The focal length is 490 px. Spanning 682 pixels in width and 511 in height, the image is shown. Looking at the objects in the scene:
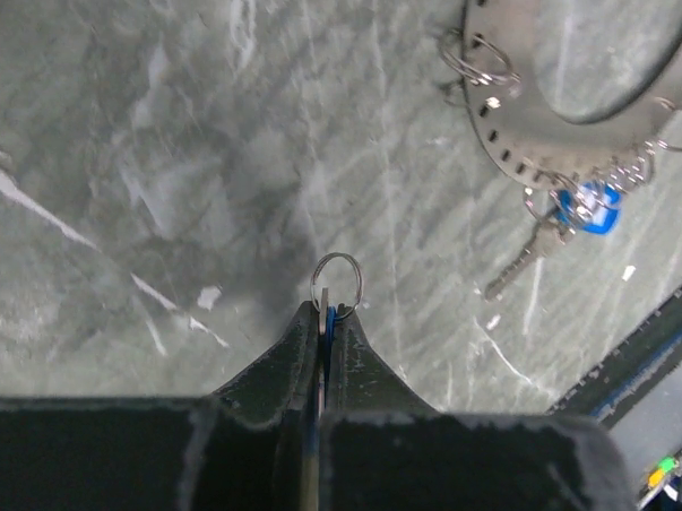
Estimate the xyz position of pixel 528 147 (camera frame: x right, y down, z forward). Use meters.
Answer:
(0.069, -0.040, 0.177)

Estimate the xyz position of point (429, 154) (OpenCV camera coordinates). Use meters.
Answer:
(0.029, -0.033, 0.159)

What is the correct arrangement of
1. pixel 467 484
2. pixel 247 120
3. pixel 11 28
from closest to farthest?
1. pixel 467 484
2. pixel 11 28
3. pixel 247 120

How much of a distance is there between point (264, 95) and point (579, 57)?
0.12m

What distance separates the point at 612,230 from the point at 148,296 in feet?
0.72

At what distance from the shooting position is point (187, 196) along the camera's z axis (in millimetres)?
127

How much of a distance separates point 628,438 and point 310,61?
1.592ft

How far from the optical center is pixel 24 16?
0.09 metres

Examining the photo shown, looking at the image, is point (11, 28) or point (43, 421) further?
point (11, 28)

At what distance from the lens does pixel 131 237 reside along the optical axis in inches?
4.94

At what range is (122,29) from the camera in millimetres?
102

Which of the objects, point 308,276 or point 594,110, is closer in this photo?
point 308,276

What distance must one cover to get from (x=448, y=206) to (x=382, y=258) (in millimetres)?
31

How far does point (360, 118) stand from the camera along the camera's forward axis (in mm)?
140

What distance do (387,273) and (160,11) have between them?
0.359 feet

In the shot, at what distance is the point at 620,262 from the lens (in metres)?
0.27

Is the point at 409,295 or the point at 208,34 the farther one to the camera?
the point at 409,295

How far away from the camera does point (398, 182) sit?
0.16m

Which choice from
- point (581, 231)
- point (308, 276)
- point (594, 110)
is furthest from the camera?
point (581, 231)

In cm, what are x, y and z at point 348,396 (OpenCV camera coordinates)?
(0.1, 2.3, 8.0)

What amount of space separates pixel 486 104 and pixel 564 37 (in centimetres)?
3.7

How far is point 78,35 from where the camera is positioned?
0.10 metres

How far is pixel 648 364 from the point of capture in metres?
0.37
